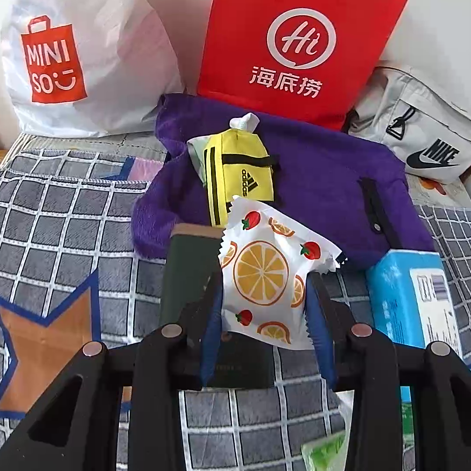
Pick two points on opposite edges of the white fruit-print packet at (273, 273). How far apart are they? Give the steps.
Real span: about 5.9 cm
Endpoints: (254, 337), (290, 218)
Apparent span = sqrt((290 - 254)^2 + (337 - 218)^2) = 124 px
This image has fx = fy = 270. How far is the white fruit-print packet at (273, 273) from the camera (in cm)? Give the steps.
Depth = focal length * real span / apparent span = 270 * 5.9 / 124 = 12.8 cm
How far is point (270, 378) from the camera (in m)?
0.15
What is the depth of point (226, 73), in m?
0.32
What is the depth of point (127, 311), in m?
0.20
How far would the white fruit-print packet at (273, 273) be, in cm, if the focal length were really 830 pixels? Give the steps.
Depth = focal length * real span / apparent span = 830 * 5.9 / 124 = 39.5 cm
